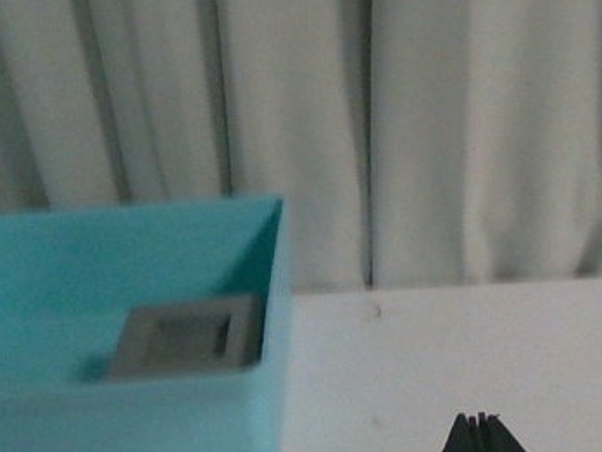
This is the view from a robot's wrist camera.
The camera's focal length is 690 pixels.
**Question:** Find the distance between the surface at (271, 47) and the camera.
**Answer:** 52.5 centimeters

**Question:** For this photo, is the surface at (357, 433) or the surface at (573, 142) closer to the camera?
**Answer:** The surface at (357, 433)

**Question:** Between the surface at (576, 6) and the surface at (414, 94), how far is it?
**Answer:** 13.7 centimeters

